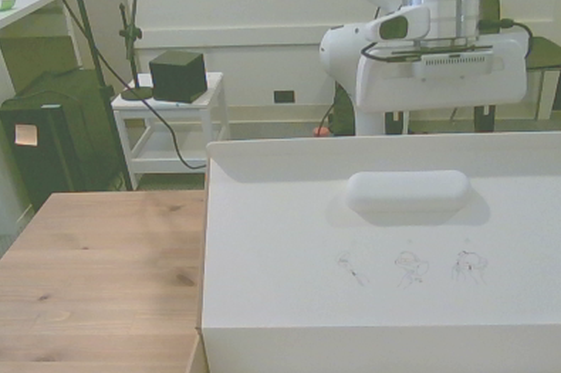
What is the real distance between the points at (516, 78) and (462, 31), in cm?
9.3
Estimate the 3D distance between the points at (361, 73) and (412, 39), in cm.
6.7
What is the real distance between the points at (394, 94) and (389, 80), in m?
0.017
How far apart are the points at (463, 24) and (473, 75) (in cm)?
6.5
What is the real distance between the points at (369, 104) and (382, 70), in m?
0.041
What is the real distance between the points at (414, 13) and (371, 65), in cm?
7.1
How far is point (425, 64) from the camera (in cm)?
64.6
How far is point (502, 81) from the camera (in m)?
0.649
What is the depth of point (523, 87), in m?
0.651
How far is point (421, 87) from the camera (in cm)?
65.3
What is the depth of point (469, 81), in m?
0.650
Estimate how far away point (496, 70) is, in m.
0.645
